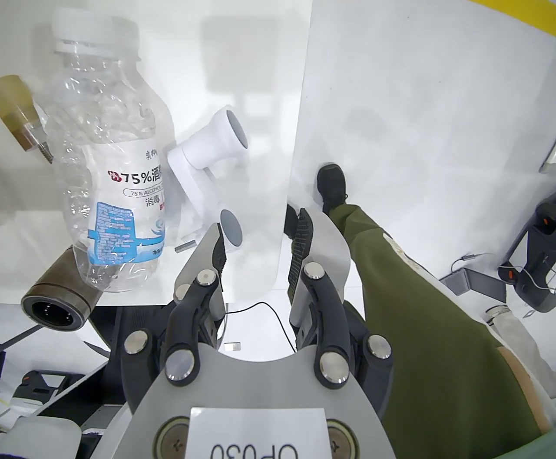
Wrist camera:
What's farther from the viewpoint: pixel (337, 41) or the white plastic fitting @ (208, 151)? -> Pixel (337, 41)
Which is more close to camera, the dark metal cylinder @ (57, 296) or pixel (70, 154)? -> Pixel (70, 154)
Distance from camera: which is greater, pixel (279, 71) or pixel (73, 327)? -> Pixel (73, 327)
Which one is less deep in the scene, pixel (389, 75) or pixel (42, 260)? -> Pixel (42, 260)
Give me the range from the camera to pixel (97, 118). -> Roughly 0.113 metres
